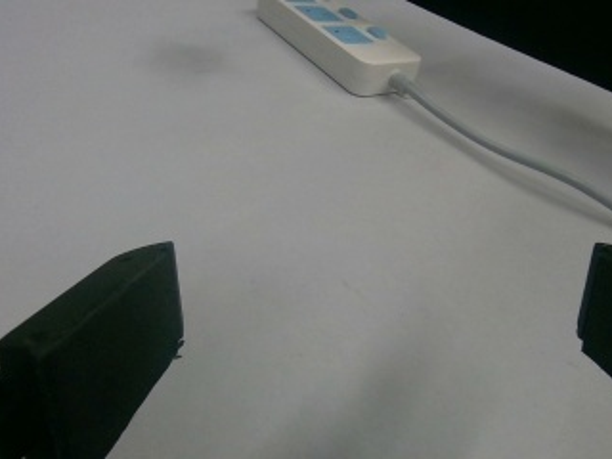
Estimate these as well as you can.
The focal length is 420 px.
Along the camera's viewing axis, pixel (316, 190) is 23.6 cm out.
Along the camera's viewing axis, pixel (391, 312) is 18.5 cm out.
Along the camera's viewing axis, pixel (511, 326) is 19.1 cm out.
